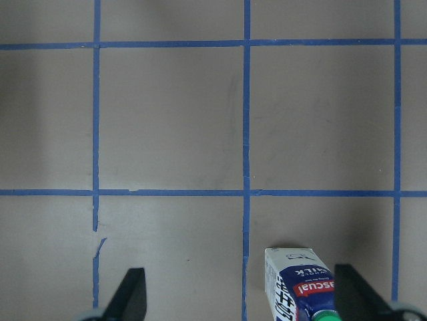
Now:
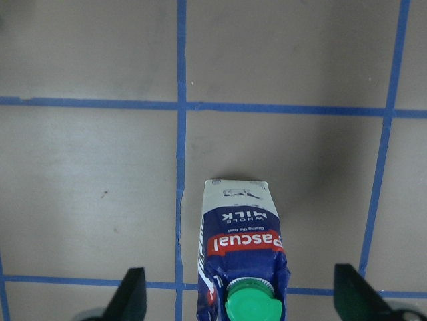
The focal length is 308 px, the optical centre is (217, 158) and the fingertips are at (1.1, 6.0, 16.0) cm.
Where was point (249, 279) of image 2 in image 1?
[326, 311]
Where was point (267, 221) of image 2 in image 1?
[328, 273]
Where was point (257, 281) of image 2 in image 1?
[331, 312]
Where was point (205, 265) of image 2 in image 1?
[297, 304]
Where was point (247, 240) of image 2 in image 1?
[320, 286]
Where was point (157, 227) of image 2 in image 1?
[227, 288]
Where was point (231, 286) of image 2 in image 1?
[315, 316]
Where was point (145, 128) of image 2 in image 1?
[219, 209]
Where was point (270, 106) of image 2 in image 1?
[311, 191]
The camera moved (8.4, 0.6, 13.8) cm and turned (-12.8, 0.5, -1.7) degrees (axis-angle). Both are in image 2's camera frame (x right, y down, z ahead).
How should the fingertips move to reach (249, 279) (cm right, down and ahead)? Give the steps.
In image 1: (326, 311)
Lens distortion: small
Without the rotation = (326, 311) rotated by (12.8, -0.5, 1.7) degrees = (311, 235)
Disparity in x = 311 - 249 = 62 px
Pixels from centre = 311 - 217 = 94 px
Depth = (focal length * move right - pixels from centre * move ahead) / disparity = (308 * 8.4 - 94 * 13.8) / 62 = (2587.2 - 1297.2) / 62 = 1290 / 62 = 20.8 cm
Right of the camera = (x - centre x) * depth / focal length = (249 - 217) * 20.8 / 308 = 2.2 cm
Down from the camera = (y - centre y) * depth / focal length = (279 - 158) * 20.8 / 308 = 8.2 cm
From the fingertips = (right, down, depth) - fingertips = (2.2, 8.2, 20.8) - (1.1, 6.0, 16.0) = (1.1, 2.2, 4.8) cm
Between the fingers? no
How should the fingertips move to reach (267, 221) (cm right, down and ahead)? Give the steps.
In image 1: (328, 273)
Lens distortion: small
Without the rotation = (328, 273) rotated by (12.8, -0.5, 1.7) degrees = (317, 202)
Disparity in x = 317 - 267 = 50 px
Pixels from centre = 317 - 217 = 100 px
Depth = (focal length * move right - pixels from centre * move ahead) / disparity = (308 * 8.4 - 100 * 13.8) / 50 = (2587.2 - 1380) / 50 = 1207.2 / 50 = 24.1 cm
Right of the camera = (x - centre x) * depth / focal length = (267 - 217) * 24.1 / 308 = 3.9 cm
Down from the camera = (y - centre y) * depth / focal length = (221 - 158) * 24.1 / 308 = 4.9 cm
From the fingertips = (right, down, depth) - fingertips = (3.9, 4.9, 24.1) - (1.1, 6.0, 16.0) = (2.8, -1.1, 8.1) cm
Between the fingers? no
